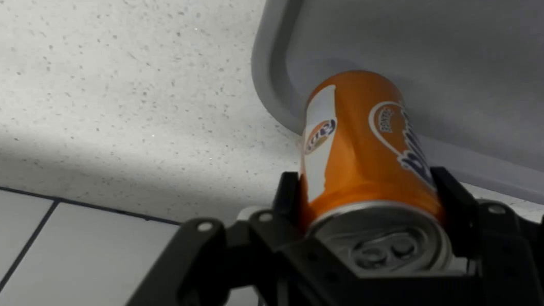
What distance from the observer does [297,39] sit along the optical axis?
0.23m

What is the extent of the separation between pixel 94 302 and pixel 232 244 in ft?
0.81

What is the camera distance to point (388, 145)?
146 mm

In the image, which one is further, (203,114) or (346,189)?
(203,114)

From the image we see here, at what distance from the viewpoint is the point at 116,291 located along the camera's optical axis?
31.9cm

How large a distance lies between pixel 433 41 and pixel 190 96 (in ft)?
0.54

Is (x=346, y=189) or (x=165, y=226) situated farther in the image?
(x=165, y=226)

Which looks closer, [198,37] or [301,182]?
[301,182]

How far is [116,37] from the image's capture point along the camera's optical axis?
24.4 cm

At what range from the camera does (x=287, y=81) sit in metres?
0.25

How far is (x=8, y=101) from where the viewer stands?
288 millimetres

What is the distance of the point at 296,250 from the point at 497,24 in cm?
19.8

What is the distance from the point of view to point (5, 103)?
28.9 centimetres

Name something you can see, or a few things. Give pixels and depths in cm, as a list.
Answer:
- orange can (362,133): 15.1 cm
- grey tray (464,46): 22.2 cm

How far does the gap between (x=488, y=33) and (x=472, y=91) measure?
4.2cm

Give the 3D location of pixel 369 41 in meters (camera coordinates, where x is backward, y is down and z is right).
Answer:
(-0.227, -0.068, 0.060)

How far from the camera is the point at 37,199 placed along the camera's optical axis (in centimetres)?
35.9

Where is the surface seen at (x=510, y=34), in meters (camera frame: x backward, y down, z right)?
(-0.215, -0.070, 0.142)
